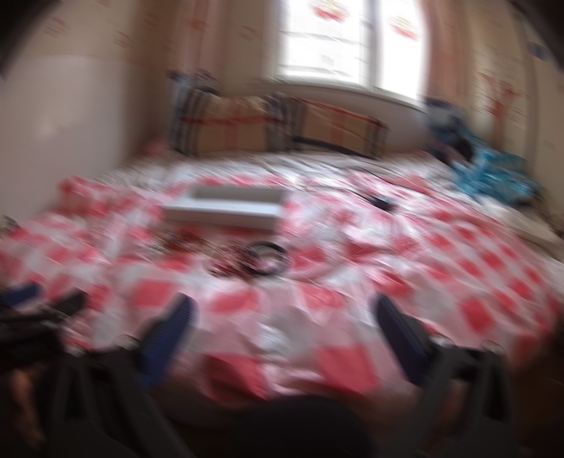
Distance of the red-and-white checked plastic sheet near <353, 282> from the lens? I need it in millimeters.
295
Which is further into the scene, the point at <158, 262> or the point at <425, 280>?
point at <158, 262>
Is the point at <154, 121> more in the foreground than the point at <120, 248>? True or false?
False
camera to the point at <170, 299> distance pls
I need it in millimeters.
223
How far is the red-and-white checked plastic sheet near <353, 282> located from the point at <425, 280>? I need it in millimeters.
121
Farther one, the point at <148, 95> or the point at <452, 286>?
point at <148, 95>
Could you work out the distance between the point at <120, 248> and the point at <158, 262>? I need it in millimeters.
116
